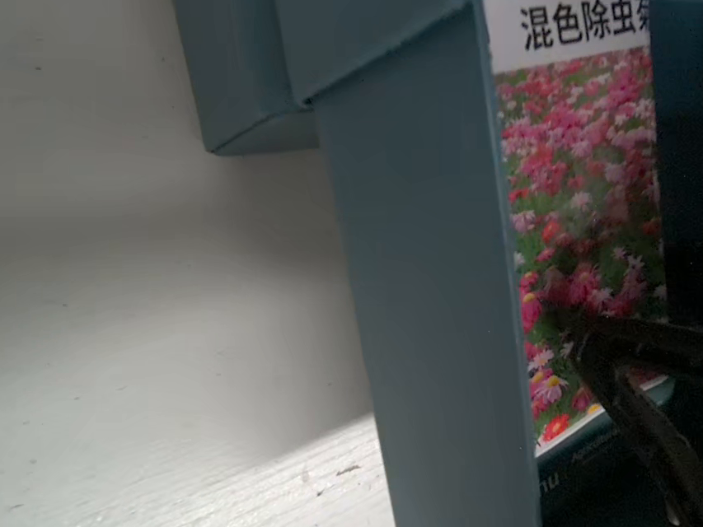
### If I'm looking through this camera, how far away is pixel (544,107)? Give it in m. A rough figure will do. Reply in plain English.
From the lens, pixel (544,107) is about 0.16 m away.

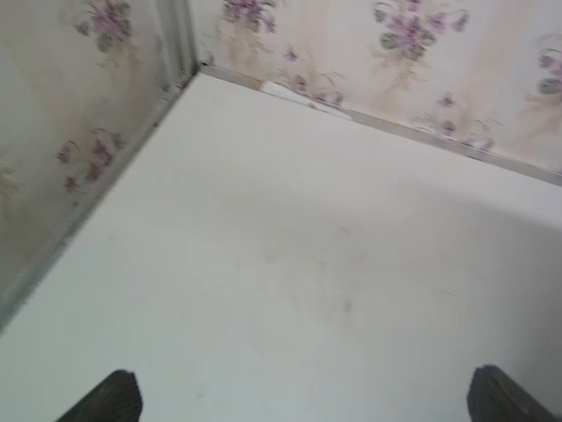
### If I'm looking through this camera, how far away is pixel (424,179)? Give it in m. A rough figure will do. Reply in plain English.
From the lens, pixel (424,179) is about 0.47 m away.

